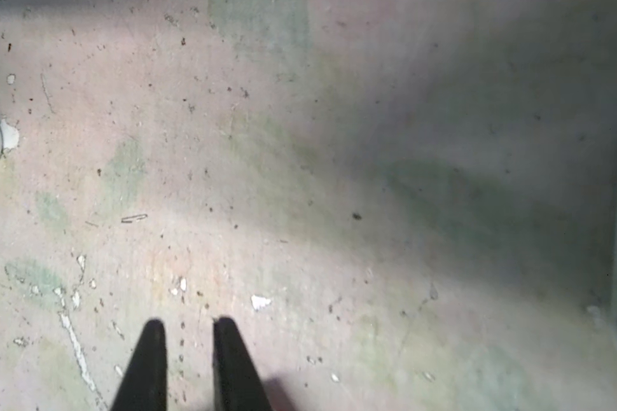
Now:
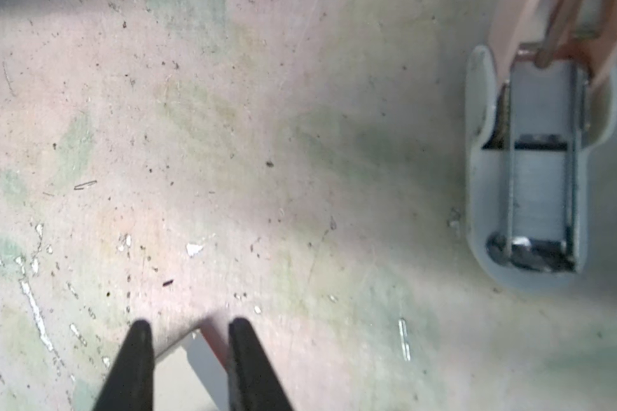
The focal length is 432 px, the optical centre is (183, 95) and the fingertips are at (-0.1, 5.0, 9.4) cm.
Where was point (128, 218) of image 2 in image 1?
[183, 260]
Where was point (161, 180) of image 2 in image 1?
[223, 221]
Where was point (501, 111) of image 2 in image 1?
out of view
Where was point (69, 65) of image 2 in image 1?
[116, 83]
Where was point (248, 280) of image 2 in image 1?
[324, 344]
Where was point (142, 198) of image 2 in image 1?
[200, 239]
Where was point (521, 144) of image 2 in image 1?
out of view
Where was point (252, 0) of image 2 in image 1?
[343, 22]
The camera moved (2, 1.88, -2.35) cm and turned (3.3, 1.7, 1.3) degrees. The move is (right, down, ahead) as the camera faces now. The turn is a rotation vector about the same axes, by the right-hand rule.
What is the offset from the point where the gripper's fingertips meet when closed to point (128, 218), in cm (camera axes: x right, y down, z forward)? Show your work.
Match in image 1: (183, 260)
Lens distortion: small
With the camera's turn undone = (183, 260) rotated by (-3.3, -1.7, -1.3) degrees = (174, 289)
Shift in y = 289 − 218 = 71 px
Pixels from centre = 289 − 95 = 194 px
Depth = (focal length × move down − pixels from centre × move ahead) ÷ shift = (432 × 1.88 − 194 × (-2.35)) ÷ 71 = (812.16 − (-455.9)) ÷ 71 = 1268.06 ÷ 71 = 17.9 cm
Right of the camera ≈ -2.3 cm
Down from the camera ≈ 4.8 cm
From the fingertips = (right, down, depth) − fingertips = (-2.3, 4.8, 17.9) − (-0.1, 5.0, 9.4) = (-2.2, -0.2, 8.5) cm
Would the fingertips close on that exact spot? no
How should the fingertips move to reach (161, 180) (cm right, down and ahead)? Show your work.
Match in image 1: (223, 221)
Lens distortion: small
With the camera's turn undone = (223, 221) rotated by (-3.3, -1.7, -1.3) degrees = (214, 247)
Shift in y = 247 − 180 = 67 px
Pixels from centre = 247 − 95 = 152 px
Depth = (focal length × move down − pixels from centre × move ahead) ÷ shift = (432 × 1.88 − 152 × (-2.35)) ÷ 67 = (812.16 − (-357.2)) ÷ 67 = 1169.36 ÷ 67 = 17.5 cm
Right of the camera ≈ -0.9 cm
Down from the camera ≈ 3.2 cm
From the fingertips = (right, down, depth) − fingertips = (-0.9, 3.2, 17.5) − (-0.1, 5.0, 9.4) = (-0.8, -1.8, 8.1) cm
Would the fingertips close on that exact spot? no
